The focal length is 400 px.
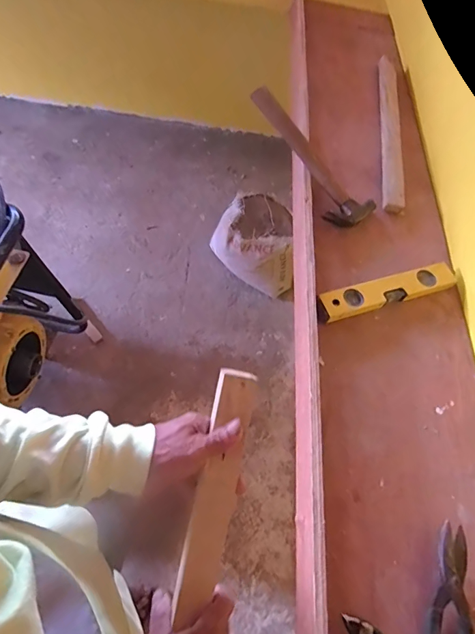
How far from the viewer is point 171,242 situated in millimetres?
1691

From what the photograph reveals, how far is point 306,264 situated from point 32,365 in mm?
783

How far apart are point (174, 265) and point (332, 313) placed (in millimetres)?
1041

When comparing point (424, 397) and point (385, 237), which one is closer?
point (424, 397)

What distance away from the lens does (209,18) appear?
1556 mm

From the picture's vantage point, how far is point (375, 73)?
43.39 inches

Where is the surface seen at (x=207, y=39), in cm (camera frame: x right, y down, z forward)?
(-12.7, -116.2, 167.5)

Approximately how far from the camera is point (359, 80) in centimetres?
107.8

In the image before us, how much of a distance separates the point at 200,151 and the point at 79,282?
906 millimetres

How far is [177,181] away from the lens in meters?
1.846

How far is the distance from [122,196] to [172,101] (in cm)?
61.2

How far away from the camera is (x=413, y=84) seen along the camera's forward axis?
1.083 meters

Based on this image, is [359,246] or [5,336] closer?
[359,246]

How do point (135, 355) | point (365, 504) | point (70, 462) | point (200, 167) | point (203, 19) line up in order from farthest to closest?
1. point (200, 167)
2. point (203, 19)
3. point (135, 355)
4. point (365, 504)
5. point (70, 462)

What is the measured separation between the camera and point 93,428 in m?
0.375

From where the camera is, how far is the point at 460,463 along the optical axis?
623 millimetres

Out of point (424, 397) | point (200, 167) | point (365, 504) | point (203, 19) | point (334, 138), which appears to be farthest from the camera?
point (200, 167)

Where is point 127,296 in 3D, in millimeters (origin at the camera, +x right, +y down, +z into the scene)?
(-423, -80, 1530)

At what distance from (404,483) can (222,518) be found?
0.326m

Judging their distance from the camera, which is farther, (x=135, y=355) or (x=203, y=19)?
(x=203, y=19)

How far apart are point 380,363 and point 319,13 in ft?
3.627

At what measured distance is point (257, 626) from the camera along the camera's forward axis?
107.9 cm

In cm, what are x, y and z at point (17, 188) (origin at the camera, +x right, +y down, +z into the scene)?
(-94.1, -55.0, 170.7)
